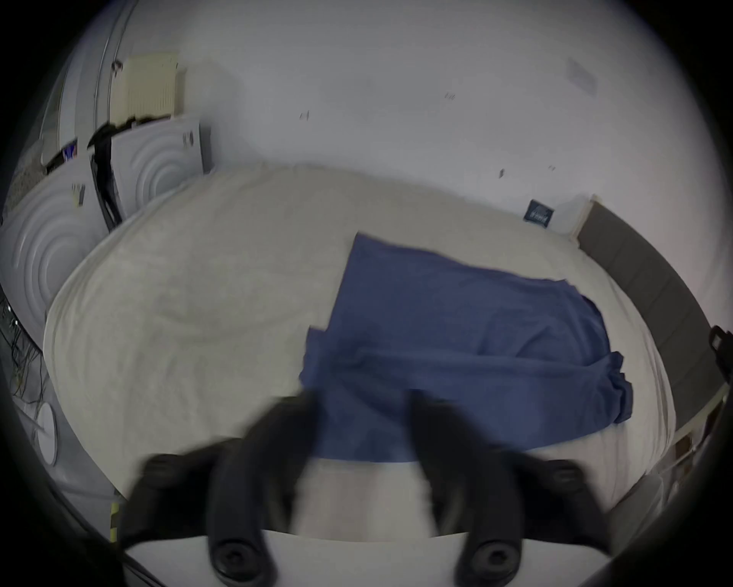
Could you check which is nearer to the camera, pixel (367,239) or pixel (336,206)? Reply in plain English. -> Between pixel (367,239) and pixel (336,206), the one that comes first in depth is pixel (367,239).
Could you check which is nearer to the camera, pixel (271,284) or pixel (251,418)? Reply in plain English. -> Between pixel (271,284) and pixel (251,418), the one that comes first in depth is pixel (251,418).
Could you check which is nearer to the camera, pixel (387,184) or pixel (241,351)? Reply in plain English. -> Between pixel (387,184) and pixel (241,351), the one that comes first in depth is pixel (241,351).
Tell me how far into the scene pixel (185,239) sits, measured from the camera. Roughly is fine. Reply in plain English. -> The distance from the camera to pixel (185,239) is 35cm.
